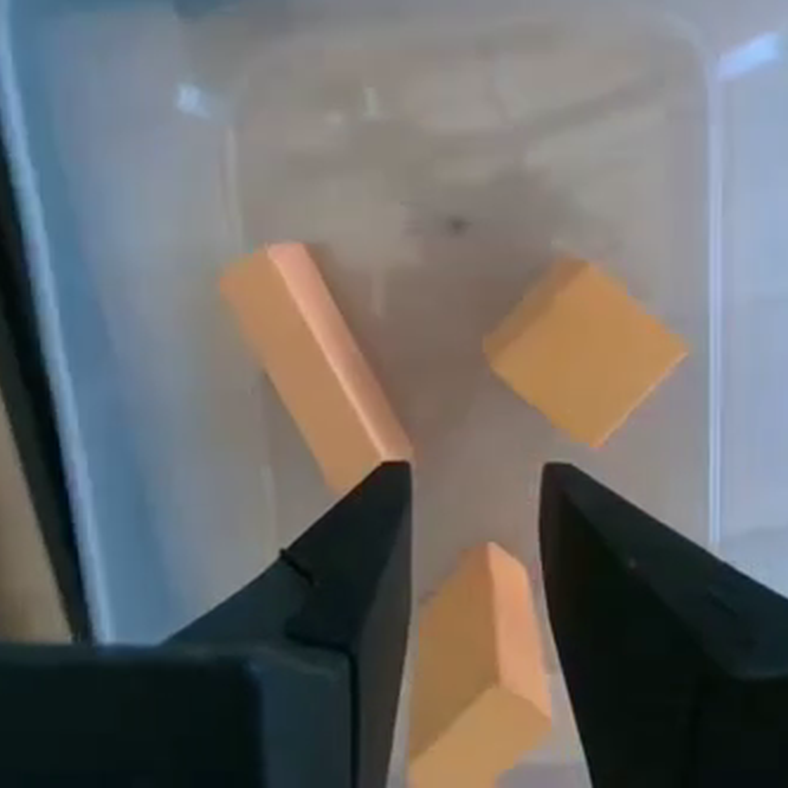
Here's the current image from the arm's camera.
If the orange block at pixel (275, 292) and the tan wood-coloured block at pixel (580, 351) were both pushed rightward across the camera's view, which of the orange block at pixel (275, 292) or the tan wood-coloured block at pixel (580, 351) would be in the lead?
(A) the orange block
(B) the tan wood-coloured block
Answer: B
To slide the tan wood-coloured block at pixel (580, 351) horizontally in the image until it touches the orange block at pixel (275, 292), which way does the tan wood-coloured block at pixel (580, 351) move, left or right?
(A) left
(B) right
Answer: A
